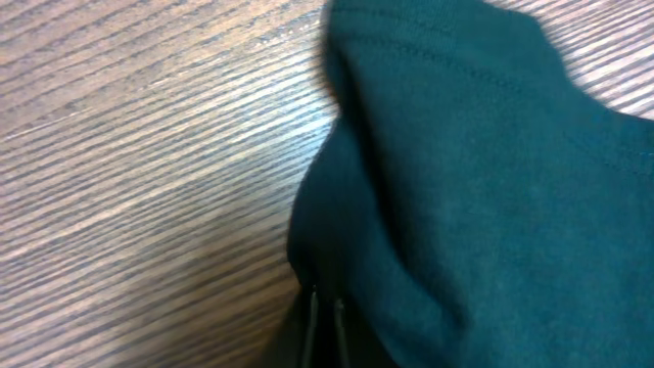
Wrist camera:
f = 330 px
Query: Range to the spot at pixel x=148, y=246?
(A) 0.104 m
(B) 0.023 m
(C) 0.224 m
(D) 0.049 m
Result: (A)
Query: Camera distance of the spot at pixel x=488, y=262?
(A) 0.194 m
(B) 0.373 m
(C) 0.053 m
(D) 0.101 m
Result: (D)
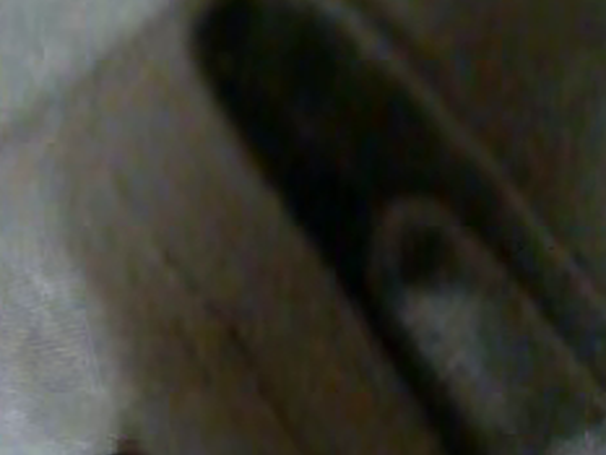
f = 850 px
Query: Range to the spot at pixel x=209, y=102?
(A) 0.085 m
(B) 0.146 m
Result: (A)
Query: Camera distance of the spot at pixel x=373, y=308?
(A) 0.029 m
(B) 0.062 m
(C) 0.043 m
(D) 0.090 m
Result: (D)
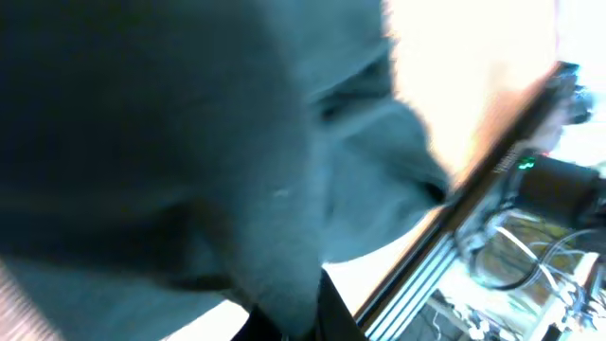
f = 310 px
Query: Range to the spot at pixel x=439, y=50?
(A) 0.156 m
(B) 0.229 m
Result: (B)
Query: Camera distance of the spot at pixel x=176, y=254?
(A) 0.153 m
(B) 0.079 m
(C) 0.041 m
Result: (A)
